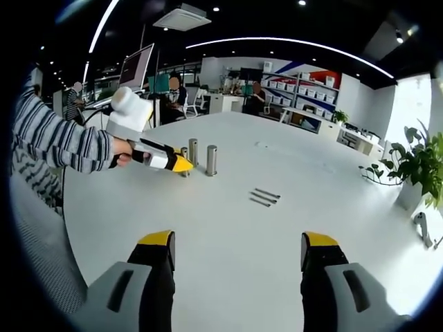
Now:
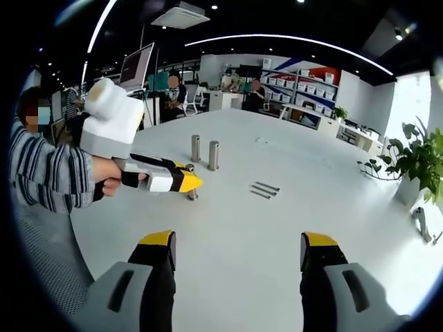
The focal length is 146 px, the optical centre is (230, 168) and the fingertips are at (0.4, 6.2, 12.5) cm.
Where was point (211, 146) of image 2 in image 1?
[209, 150]
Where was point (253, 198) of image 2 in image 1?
[253, 206]
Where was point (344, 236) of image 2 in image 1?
[345, 241]
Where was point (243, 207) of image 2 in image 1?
[242, 215]
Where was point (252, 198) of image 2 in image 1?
[251, 205]
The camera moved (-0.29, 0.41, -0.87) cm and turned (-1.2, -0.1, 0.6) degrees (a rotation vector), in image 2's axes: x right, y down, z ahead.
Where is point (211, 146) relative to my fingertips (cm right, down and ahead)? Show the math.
Match in image 1: (209, 150)
Lens distortion: small
Without the rotation = (209, 150) rotated by (1.2, 0.1, -0.6) degrees = (209, 147)
Disparity in x = 209 - 211 = -2 px, too small to triangulate
Depth by eye ~ 29.8 cm
Right of the camera ~ -4.0 cm
Down from the camera ~ -4.6 cm
Offset = (right, down, depth) - fingertips = (-4.0, -4.6, 29.8) - (0.4, 6.2, 12.5) = (-4.4, -10.8, 17.3) cm
Would closing now pinch that exact spot? no
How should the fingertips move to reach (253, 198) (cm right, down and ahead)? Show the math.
Match in image 1: (253, 206)
Lens distortion: small
Without the rotation = (253, 206) rotated by (1.2, 0.1, -0.6) degrees = (254, 203)
Disparity in y = 203 - 198 = 5 px, too small to triangulate
Depth by eye ~ 25.9 cm
Right of the camera ~ 4.1 cm
Down from the camera ~ 5.5 cm
Offset = (right, down, depth) - fingertips = (4.1, 5.5, 25.9) - (0.4, 6.2, 12.5) = (3.7, -0.7, 13.4) cm
Would closing now pinch that exact spot? no
